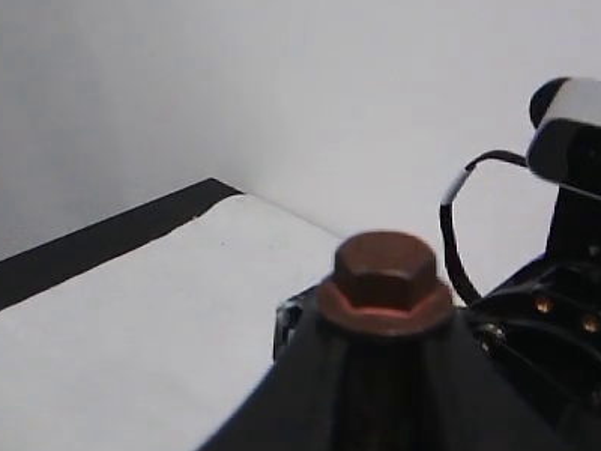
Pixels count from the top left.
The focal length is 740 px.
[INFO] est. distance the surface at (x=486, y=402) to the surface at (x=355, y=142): 76.9 centimetres
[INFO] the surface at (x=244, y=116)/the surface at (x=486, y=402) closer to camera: the surface at (x=486, y=402)
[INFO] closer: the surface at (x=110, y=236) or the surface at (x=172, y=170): the surface at (x=110, y=236)
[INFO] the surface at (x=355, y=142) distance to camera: 84.5 centimetres
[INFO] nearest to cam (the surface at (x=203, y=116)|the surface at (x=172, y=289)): the surface at (x=172, y=289)
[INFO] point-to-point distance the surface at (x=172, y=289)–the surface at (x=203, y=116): 28.1 centimetres
